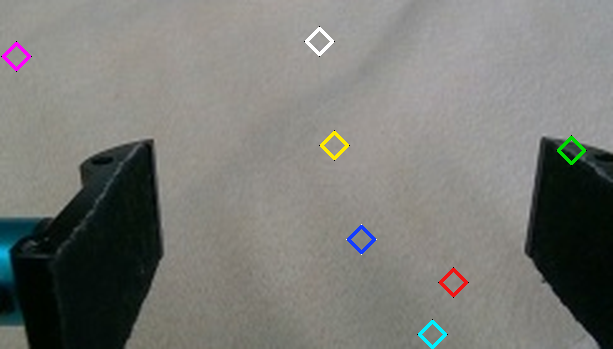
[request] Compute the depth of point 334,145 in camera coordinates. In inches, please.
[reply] 6.9
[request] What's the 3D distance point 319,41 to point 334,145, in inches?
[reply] 1.9
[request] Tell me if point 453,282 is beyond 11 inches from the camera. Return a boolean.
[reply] false
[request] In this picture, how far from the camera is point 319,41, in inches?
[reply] 8.0
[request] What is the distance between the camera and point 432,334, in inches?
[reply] 5.6
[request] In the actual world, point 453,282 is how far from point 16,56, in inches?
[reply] 6.7
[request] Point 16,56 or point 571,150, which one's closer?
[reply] point 571,150
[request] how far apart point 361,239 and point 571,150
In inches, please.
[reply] 2.9
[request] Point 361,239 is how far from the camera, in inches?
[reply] 6.2
